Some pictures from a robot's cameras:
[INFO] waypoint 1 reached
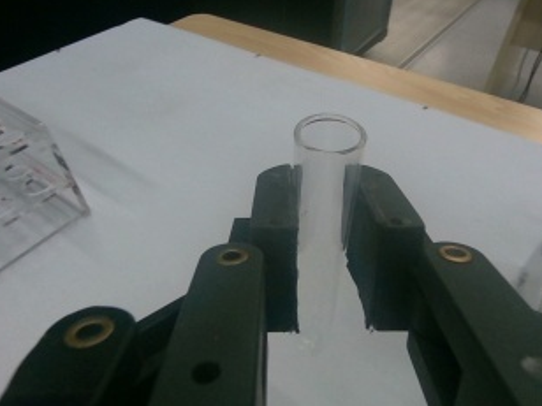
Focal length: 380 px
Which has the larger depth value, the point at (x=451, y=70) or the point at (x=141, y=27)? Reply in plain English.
The farther one is the point at (x=451, y=70).

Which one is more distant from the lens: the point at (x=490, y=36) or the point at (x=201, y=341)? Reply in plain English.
It's the point at (x=490, y=36).

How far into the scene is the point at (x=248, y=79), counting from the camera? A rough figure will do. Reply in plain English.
The depth is 401 mm.

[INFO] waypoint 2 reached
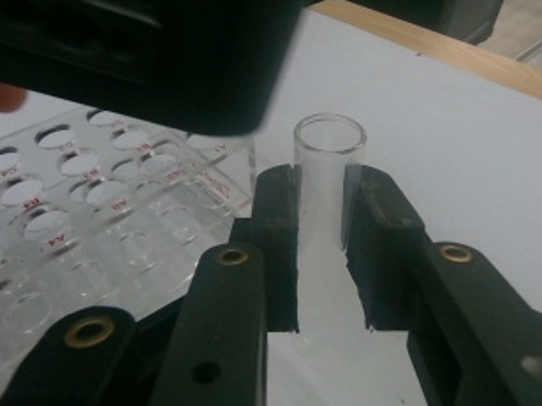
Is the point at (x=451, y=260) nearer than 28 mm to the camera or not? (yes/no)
no

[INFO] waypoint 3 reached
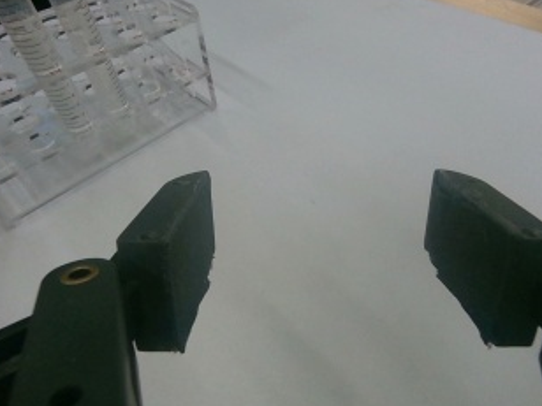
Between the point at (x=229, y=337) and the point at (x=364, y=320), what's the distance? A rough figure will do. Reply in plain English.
Estimated: 63 mm.

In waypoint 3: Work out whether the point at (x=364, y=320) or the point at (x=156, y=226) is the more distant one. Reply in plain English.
Looks like the point at (x=364, y=320).

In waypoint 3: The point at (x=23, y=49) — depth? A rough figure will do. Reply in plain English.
It's roughly 195 mm from the lens.

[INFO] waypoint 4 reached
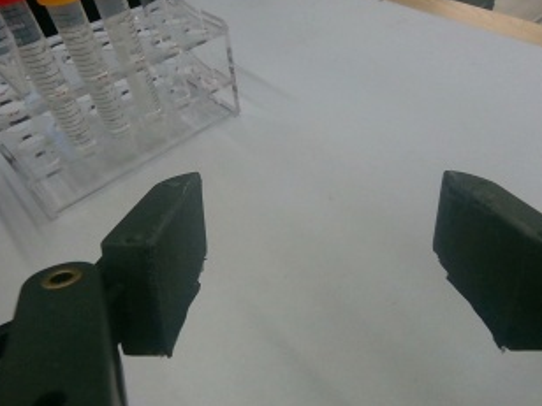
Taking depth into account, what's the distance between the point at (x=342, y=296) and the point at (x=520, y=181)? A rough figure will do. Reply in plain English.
Straight line: 146 mm.

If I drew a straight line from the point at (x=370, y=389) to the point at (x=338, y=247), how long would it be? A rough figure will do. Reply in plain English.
About 77 mm.

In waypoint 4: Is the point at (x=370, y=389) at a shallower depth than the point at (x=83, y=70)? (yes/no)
yes

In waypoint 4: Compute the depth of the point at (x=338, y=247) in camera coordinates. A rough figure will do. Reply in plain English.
It's about 217 mm away.

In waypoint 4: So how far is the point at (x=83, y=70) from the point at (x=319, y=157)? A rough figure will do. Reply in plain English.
Somewhere around 154 mm.

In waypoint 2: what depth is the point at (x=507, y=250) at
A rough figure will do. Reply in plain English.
Depth: 210 mm.

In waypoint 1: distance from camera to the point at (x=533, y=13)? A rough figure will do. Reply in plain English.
Its depth is about 1154 mm.

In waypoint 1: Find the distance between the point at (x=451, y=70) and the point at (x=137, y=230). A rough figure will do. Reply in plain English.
~1976 mm

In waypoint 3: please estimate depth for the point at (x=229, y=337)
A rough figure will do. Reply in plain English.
About 177 mm from the camera.

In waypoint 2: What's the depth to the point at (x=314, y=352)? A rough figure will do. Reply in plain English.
I'd estimate 177 mm.

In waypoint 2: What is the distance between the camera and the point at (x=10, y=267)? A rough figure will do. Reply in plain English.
The camera is 134 mm from the point at (x=10, y=267).

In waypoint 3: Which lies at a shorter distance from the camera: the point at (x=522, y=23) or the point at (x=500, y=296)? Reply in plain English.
The point at (x=500, y=296), I think.

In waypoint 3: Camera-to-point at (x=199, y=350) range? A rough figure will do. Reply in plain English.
Close to 174 mm.

